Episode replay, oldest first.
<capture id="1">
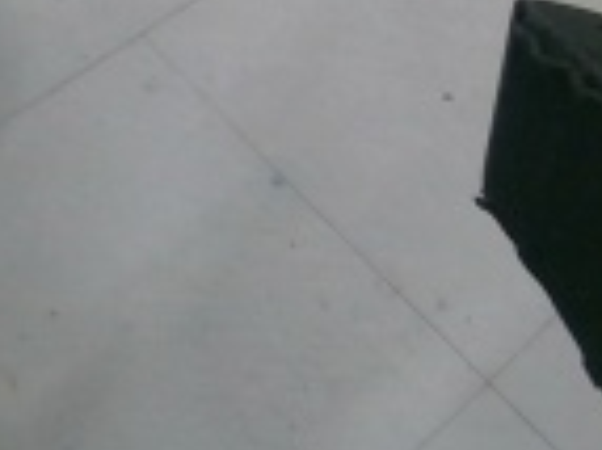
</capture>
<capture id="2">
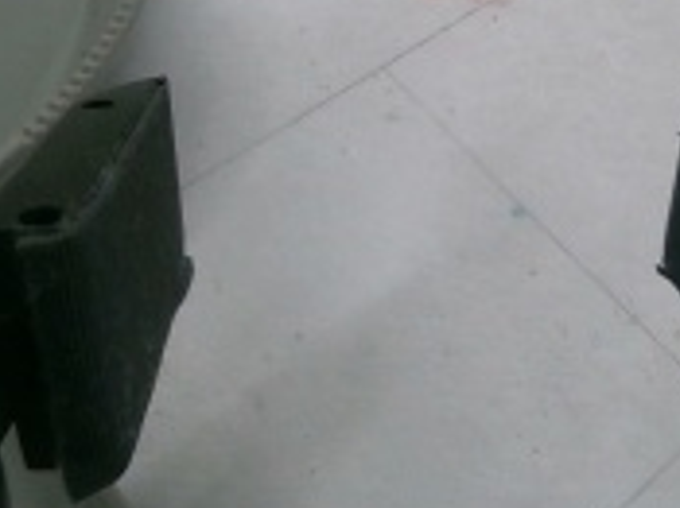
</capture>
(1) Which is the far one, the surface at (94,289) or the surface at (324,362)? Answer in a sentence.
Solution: It would be the surface at (324,362).
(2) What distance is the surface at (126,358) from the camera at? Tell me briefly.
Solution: Roughly 9 cm.
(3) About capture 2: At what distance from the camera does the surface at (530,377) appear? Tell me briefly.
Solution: Roughly 15 cm.
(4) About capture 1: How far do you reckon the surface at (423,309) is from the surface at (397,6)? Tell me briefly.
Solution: Straight line: 7 cm.
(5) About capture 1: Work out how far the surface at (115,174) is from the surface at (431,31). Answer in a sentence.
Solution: They're about 7 cm apart.
